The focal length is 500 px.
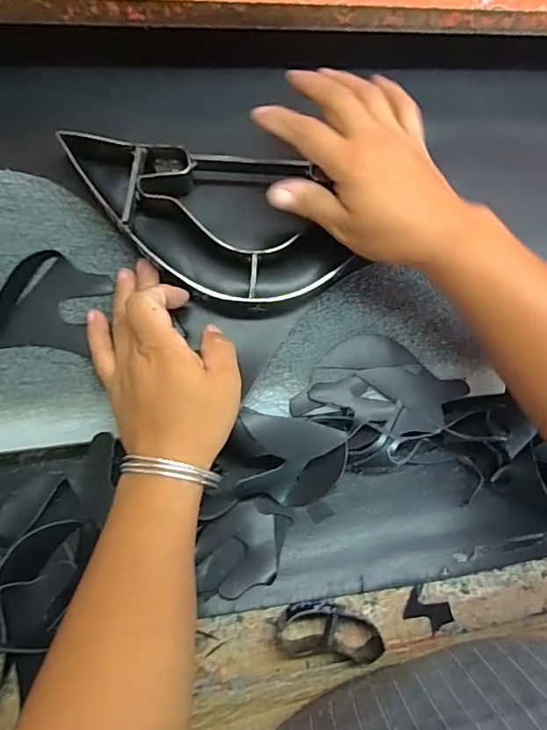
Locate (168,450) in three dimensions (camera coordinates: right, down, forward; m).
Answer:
(-0.065, 0.054, 0.320)

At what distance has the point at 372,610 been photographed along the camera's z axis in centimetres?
38.6

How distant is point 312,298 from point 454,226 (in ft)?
0.427

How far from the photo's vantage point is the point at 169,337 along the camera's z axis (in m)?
0.331

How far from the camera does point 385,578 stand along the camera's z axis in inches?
15.15

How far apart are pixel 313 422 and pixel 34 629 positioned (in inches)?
9.42

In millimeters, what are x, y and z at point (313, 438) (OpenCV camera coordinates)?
(32, 57, 377)

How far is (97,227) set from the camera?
0.398 m

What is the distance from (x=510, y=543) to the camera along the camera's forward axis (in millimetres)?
399

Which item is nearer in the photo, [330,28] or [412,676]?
[412,676]

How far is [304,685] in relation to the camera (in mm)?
356

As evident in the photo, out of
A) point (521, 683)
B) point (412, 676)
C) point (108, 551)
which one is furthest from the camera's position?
point (108, 551)

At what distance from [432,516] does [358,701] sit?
19.7cm

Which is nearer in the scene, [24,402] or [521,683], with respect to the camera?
[521,683]

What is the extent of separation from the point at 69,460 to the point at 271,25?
35.5cm

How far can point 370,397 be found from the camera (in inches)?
15.33

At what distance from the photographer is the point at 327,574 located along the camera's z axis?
38.6cm

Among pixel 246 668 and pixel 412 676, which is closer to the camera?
pixel 412 676

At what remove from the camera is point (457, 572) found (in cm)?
38.8

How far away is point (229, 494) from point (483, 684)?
0.734 feet

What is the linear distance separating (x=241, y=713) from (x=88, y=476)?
200 mm

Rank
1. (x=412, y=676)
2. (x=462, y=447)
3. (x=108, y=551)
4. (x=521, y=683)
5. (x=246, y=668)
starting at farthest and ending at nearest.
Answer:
(x=462, y=447) → (x=246, y=668) → (x=108, y=551) → (x=412, y=676) → (x=521, y=683)

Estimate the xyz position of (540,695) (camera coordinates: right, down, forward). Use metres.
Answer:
(0.119, 0.147, 0.206)
